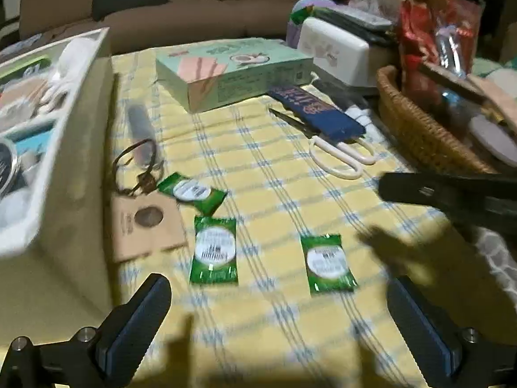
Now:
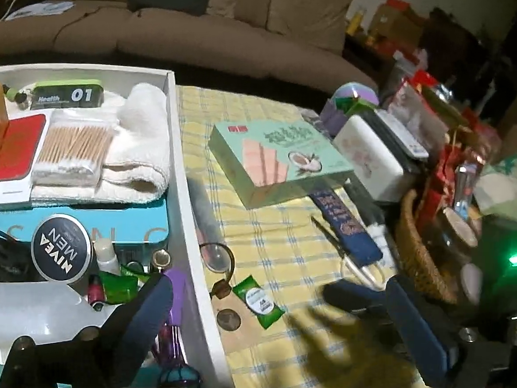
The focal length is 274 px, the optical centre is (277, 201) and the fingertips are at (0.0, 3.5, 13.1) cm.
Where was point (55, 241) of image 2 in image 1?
out of view
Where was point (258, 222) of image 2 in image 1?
[201, 121]
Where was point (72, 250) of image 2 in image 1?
[2, 165]
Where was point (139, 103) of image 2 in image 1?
[69, 51]
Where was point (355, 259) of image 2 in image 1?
[326, 135]
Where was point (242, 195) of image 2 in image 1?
[183, 103]
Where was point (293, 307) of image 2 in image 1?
[240, 190]
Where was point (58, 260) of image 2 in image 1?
out of view
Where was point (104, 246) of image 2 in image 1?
[29, 158]
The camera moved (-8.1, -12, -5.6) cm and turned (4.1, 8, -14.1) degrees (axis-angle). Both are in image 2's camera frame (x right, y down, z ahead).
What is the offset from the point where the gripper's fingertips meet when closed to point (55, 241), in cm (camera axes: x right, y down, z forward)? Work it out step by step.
Match in image 1: out of view, so can't triangulate
Depth by eye: about 16.3 cm
Right of the camera: about -17.7 cm
Down from the camera: about 3.2 cm
From the fingertips = (right, down, depth) - fingertips = (-17.7, 3.2, 16.3) - (0.0, 3.5, 13.1) = (-17.7, -0.3, 3.2) cm
Between the fingers? no
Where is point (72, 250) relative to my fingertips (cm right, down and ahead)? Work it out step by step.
Match in image 1: (2, 165)
Lens distortion: too large to triangulate
Depth by eye: about 16.9 cm
Right of the camera: about -16.2 cm
Down from the camera: about 3.9 cm
From the fingertips = (right, down, depth) - fingertips = (-16.2, 3.9, 16.9) - (0.0, 3.5, 13.1) = (-16.2, 0.4, 3.8) cm
Between the fingers? no
